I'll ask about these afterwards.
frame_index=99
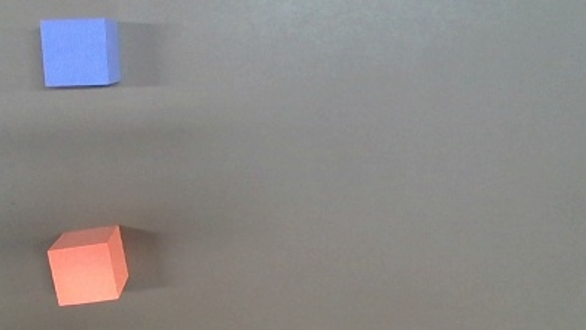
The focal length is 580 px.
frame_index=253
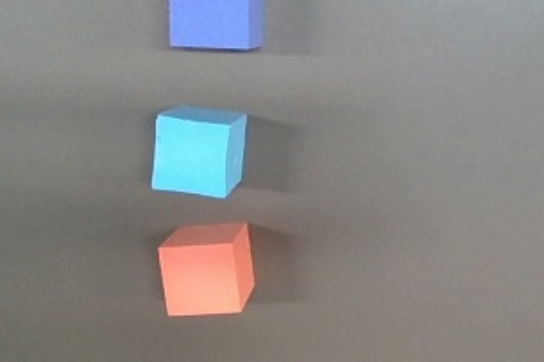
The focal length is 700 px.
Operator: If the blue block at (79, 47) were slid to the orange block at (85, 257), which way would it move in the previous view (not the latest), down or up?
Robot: down
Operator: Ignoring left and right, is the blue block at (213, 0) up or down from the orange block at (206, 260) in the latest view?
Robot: up
